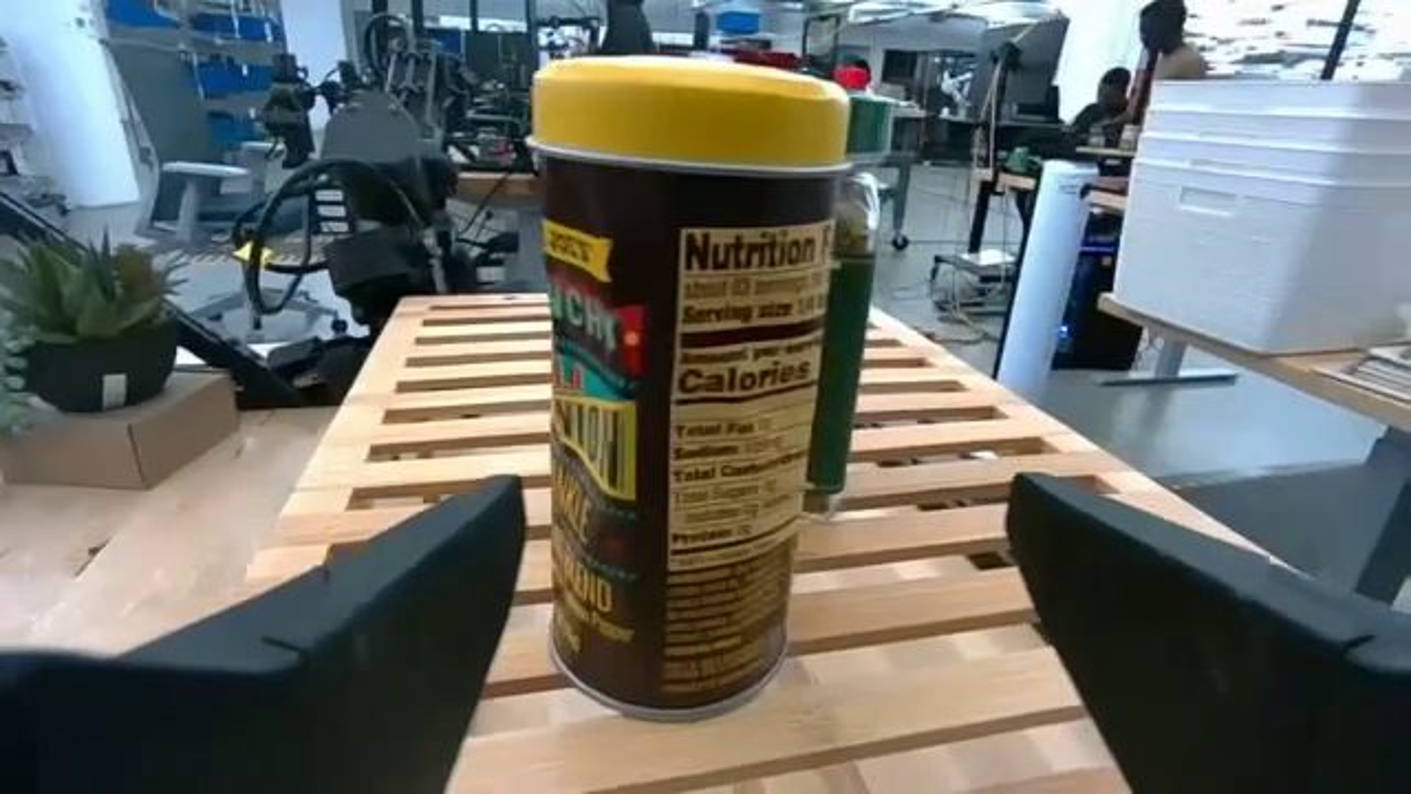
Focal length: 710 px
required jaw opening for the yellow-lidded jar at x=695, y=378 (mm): 44
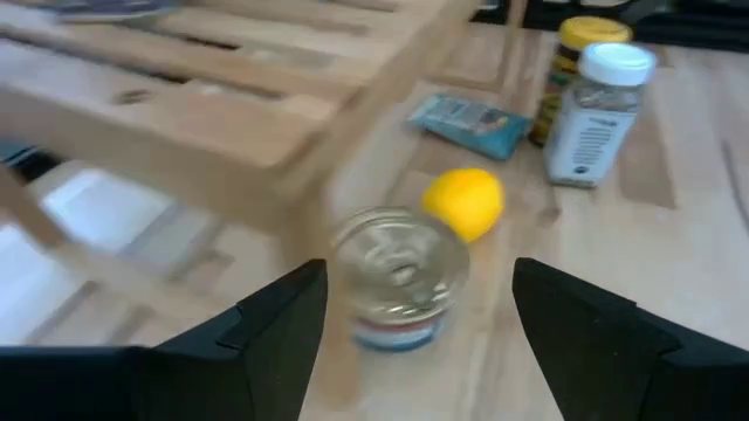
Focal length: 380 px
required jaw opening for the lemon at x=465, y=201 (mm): 53
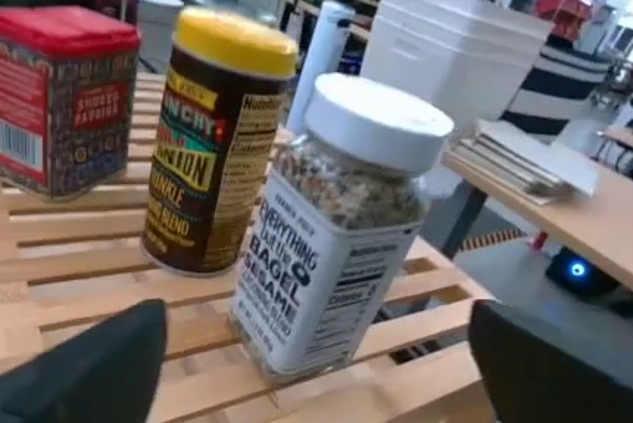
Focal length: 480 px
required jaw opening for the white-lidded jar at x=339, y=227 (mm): 53
